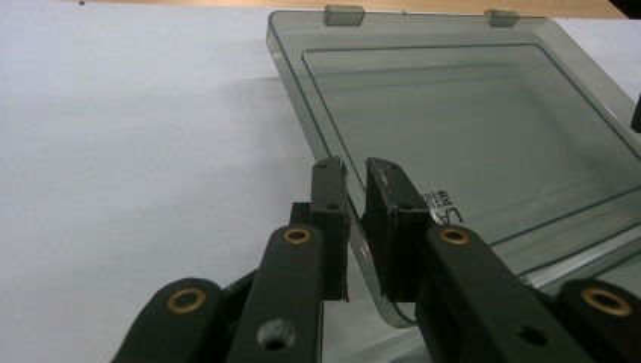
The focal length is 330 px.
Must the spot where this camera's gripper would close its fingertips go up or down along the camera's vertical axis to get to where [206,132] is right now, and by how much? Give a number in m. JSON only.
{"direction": "up", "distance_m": 0.028}

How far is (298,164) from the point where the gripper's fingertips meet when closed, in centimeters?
4.4

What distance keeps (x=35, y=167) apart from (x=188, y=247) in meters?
0.063

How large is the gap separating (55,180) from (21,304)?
0.142 feet

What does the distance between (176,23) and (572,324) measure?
204mm

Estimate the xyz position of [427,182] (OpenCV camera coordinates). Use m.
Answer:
(0.054, 0.001, 0.164)

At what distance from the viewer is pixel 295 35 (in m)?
0.198

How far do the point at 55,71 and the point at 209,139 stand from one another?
73 millimetres

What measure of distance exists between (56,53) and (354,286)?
166 mm

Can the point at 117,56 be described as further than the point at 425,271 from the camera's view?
Yes

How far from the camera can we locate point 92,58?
5.93 inches

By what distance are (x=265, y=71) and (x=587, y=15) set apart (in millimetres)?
402

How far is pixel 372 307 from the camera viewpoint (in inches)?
4.74

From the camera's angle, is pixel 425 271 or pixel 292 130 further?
pixel 292 130

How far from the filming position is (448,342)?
63 mm

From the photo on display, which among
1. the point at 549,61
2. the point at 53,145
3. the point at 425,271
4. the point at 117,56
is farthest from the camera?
the point at 549,61

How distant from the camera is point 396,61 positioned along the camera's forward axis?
211 mm

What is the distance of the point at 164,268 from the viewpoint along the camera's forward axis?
112 mm

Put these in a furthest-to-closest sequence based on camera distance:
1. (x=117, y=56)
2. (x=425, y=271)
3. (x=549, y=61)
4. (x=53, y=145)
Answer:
(x=549, y=61) > (x=117, y=56) > (x=53, y=145) > (x=425, y=271)

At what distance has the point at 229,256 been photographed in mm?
120

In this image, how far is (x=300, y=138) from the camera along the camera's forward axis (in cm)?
15.6

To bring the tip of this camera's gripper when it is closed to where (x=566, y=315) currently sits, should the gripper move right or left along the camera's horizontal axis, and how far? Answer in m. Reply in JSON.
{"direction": "right", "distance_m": 0.032}

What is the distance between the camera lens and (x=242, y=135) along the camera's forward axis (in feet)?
0.490

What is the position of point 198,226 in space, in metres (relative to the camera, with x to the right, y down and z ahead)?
(-0.045, 0.017, 0.123)

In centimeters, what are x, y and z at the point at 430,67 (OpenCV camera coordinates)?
(7.4, -7.5, 21.7)

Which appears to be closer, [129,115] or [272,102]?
[129,115]

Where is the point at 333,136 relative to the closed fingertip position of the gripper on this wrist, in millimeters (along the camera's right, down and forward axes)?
(-4, -28, 50)
